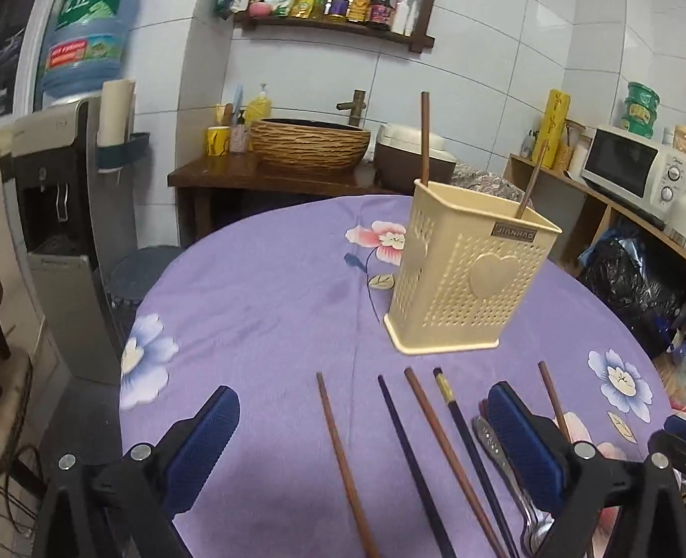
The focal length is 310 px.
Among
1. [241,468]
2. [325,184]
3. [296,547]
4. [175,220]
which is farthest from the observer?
[175,220]

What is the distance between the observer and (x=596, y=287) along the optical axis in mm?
665

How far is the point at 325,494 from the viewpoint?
0.168m

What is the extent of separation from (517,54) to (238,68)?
1190 mm

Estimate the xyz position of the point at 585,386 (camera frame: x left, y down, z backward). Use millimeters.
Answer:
(-297, 128, -277)

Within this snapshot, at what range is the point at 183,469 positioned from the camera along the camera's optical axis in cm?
6.4

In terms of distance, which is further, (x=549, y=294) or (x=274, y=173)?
(x=274, y=173)

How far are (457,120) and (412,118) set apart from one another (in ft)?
0.659

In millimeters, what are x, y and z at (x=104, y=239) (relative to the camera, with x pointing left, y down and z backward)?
(683, -125, -688)

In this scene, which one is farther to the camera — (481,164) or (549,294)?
(481,164)

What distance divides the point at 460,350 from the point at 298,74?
3.835 feet

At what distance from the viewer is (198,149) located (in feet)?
3.082

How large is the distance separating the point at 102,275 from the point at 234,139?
2.120ft

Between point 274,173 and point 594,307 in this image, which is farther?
point 274,173

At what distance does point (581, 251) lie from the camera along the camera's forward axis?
999 mm

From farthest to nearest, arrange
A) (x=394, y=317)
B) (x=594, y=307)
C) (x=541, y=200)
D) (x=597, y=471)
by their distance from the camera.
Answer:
(x=541, y=200)
(x=594, y=307)
(x=394, y=317)
(x=597, y=471)

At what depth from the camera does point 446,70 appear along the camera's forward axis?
1.020 m

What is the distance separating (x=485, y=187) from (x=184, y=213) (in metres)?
0.950

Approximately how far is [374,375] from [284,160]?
726mm

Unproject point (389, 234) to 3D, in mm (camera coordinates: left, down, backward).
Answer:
(-80, -78, -536)

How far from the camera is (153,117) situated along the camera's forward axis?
703 millimetres

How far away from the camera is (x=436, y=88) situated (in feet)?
3.496

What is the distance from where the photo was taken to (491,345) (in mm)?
318
